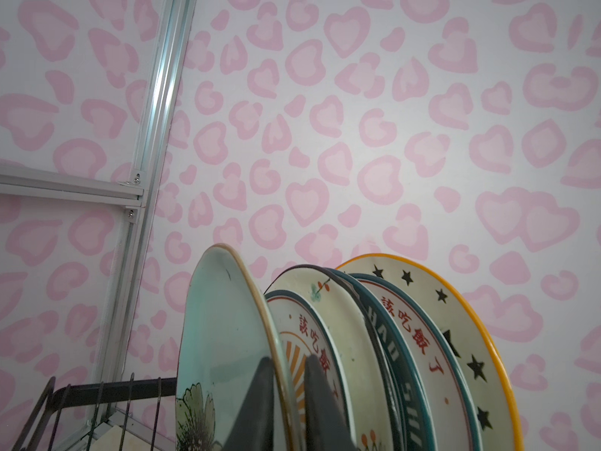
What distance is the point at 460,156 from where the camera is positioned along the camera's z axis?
38.5cm

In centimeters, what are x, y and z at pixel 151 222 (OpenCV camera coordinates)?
(-28.6, -0.6, 46.8)

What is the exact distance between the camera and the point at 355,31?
1.361ft

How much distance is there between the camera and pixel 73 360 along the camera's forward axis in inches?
16.17

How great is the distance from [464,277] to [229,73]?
0.494m

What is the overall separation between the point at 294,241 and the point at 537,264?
1.119 ft

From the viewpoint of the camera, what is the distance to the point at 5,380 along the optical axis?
1.059 feet

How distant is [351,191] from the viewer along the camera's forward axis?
411 mm

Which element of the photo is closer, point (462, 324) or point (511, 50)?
point (462, 324)

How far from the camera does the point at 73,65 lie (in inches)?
12.72

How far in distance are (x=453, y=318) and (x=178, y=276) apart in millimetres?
436

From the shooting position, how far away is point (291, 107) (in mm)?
430

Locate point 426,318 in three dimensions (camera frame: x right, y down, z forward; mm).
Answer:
(92, 64, 189)

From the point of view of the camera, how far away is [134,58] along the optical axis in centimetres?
40.0

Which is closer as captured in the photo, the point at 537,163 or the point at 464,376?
the point at 464,376

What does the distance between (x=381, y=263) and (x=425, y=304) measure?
5.1cm

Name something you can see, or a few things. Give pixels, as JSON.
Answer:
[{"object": "pale blue-green plate", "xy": [225, 332]}]

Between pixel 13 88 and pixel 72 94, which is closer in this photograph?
pixel 13 88
